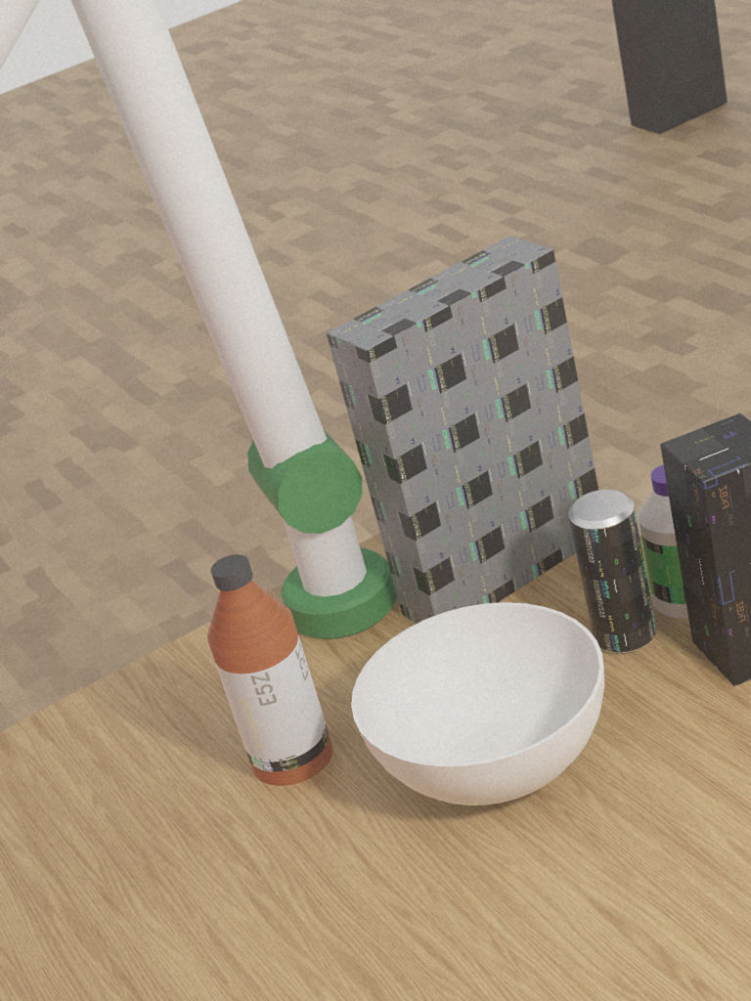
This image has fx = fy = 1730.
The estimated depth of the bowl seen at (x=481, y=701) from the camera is 141 cm.
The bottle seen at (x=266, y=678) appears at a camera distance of 134 cm.
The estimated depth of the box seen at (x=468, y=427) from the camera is 145 cm.
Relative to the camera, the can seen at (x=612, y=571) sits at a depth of 139 cm.
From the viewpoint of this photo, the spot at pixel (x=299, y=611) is 154 cm away.
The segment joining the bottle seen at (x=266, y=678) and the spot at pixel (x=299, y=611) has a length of 21 cm.
